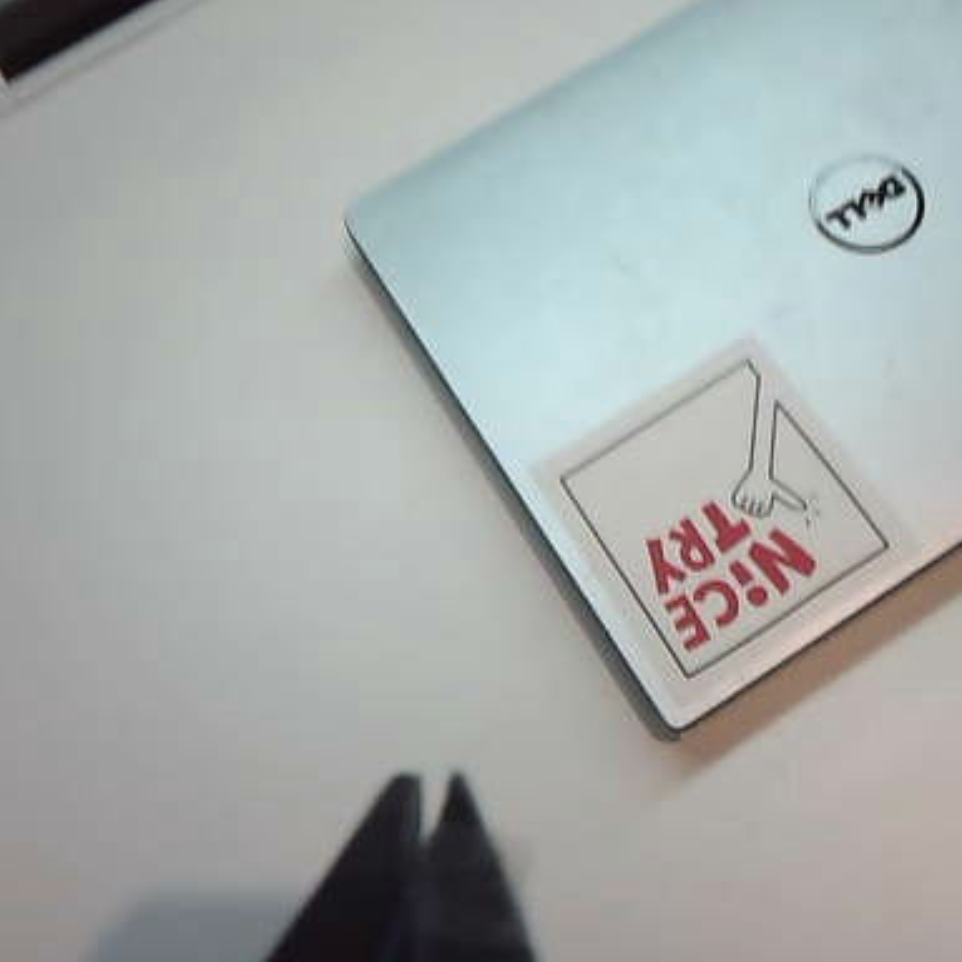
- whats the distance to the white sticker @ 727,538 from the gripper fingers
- 28.1 centimeters
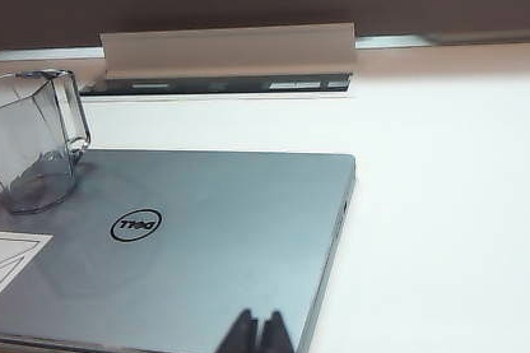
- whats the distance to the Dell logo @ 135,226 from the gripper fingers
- 40.0 centimeters
